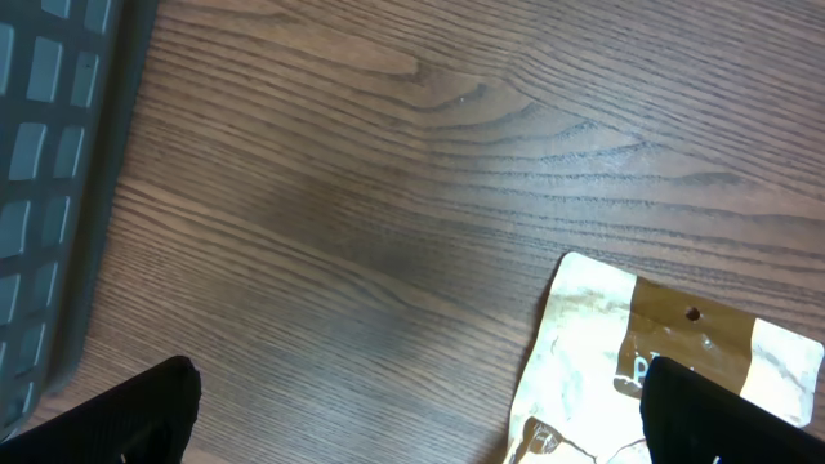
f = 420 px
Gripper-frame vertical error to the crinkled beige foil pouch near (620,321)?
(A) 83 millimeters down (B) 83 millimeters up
A
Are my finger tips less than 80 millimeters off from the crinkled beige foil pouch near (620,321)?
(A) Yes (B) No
B
